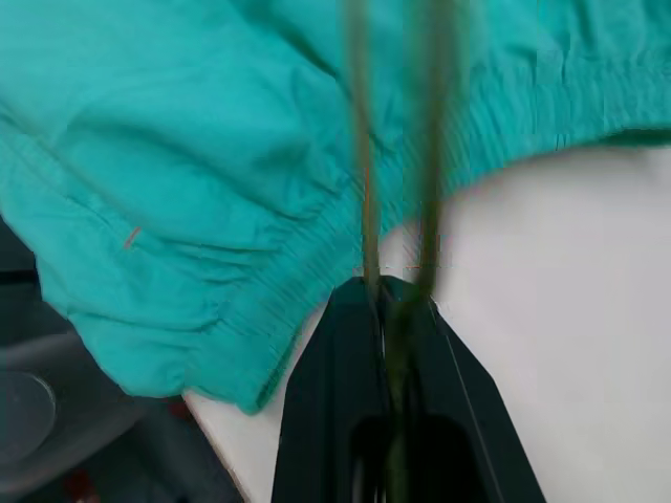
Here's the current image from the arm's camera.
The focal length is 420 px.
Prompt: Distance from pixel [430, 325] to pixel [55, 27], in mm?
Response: 157 mm

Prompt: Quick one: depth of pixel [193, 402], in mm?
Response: 142 mm

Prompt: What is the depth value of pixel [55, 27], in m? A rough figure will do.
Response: 0.14 m

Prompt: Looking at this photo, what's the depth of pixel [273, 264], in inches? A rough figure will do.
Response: 5 in

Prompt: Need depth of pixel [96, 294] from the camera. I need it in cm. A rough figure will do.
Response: 14 cm

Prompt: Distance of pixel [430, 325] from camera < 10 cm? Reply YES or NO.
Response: YES

